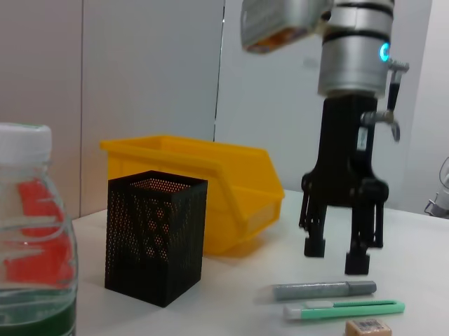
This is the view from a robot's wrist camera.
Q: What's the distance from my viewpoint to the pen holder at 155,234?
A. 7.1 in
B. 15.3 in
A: B. 15.3 in
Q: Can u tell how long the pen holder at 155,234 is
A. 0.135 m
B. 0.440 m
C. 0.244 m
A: A. 0.135 m
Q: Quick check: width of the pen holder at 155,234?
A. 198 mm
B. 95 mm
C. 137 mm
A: B. 95 mm
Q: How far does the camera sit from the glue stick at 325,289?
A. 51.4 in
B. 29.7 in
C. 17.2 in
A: C. 17.2 in
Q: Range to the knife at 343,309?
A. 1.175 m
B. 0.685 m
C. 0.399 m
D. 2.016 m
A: C. 0.399 m
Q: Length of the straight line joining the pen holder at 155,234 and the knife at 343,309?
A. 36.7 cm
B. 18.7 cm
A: B. 18.7 cm
